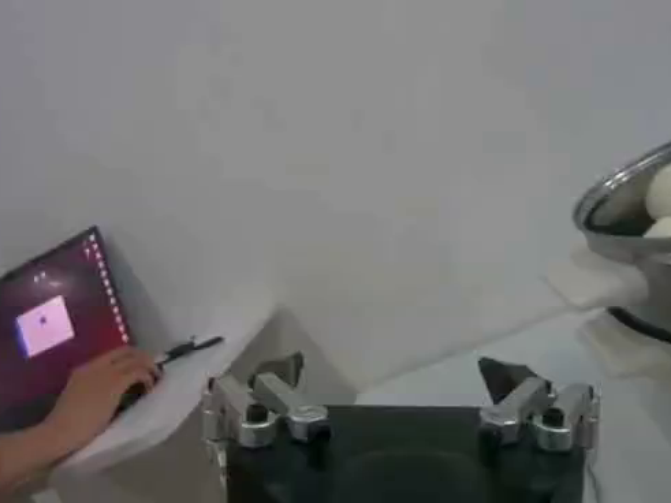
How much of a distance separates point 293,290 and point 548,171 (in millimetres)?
444

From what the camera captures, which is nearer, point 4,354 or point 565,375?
point 565,375

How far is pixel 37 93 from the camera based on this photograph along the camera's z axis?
2.726 ft

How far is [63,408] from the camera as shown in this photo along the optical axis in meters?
0.531

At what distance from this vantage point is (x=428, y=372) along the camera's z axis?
0.705 m

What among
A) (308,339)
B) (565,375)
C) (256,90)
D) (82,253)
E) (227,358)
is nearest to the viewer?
(565,375)

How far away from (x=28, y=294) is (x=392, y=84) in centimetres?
78.5

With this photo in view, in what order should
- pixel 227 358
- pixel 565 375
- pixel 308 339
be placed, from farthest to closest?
pixel 308 339, pixel 227 358, pixel 565 375

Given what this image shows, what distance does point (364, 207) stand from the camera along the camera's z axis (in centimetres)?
70.9

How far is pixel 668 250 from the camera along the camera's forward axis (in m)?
0.237

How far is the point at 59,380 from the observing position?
86.4 cm

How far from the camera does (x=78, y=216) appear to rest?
866mm

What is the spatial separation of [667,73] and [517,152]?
210mm

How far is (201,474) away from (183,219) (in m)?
0.498

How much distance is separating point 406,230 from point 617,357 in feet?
1.384

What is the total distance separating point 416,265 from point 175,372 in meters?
0.382

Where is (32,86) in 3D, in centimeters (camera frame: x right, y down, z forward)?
(-52.4, -28.6, 83.1)

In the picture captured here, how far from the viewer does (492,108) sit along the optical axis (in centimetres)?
62.3

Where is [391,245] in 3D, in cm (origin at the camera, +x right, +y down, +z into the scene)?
(9.0, -1.0, 70.9)

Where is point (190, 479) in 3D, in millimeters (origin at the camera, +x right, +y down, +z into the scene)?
(-282, 447, 902)

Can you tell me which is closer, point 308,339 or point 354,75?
point 354,75

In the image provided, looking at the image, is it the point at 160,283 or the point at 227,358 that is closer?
the point at 227,358

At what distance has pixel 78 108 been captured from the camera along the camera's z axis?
815mm
